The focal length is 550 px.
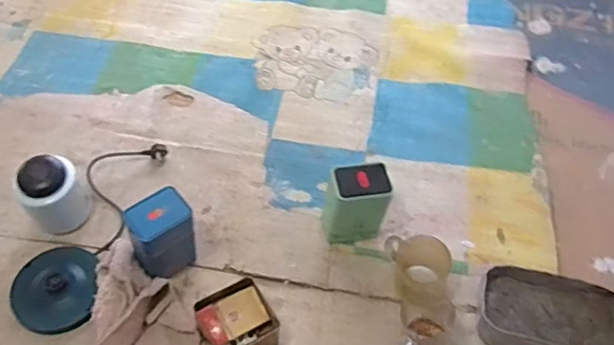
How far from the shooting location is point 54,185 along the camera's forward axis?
822mm

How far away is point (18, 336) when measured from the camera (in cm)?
77.2

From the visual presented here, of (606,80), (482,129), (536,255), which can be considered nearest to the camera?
(536,255)

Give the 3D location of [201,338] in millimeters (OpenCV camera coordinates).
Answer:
(-151, 238, 782)

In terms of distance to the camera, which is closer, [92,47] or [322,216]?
[322,216]

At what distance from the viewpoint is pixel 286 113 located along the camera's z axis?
3.499 feet

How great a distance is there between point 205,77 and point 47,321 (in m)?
0.55

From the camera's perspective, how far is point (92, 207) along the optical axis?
2.967 ft

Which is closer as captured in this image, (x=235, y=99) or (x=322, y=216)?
(x=322, y=216)

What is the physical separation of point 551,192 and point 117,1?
0.99 m

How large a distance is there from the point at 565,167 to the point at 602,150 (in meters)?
0.09

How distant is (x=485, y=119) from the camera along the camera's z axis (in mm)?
1055

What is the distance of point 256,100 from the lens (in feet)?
3.54

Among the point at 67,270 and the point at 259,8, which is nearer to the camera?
the point at 67,270

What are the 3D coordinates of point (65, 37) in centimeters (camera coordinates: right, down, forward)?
(-51.2, -28.7, 115.3)

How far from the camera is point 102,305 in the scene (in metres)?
0.78

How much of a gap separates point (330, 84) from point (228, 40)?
0.810ft

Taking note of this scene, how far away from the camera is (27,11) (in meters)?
1.18

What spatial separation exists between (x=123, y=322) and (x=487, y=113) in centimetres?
74.6

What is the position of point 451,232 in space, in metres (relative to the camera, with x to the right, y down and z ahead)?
(0.240, 0.100, 0.925)

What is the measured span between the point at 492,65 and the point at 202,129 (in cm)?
59.9

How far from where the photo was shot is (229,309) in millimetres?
778

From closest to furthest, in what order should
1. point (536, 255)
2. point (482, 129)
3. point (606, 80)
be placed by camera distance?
point (536, 255), point (482, 129), point (606, 80)
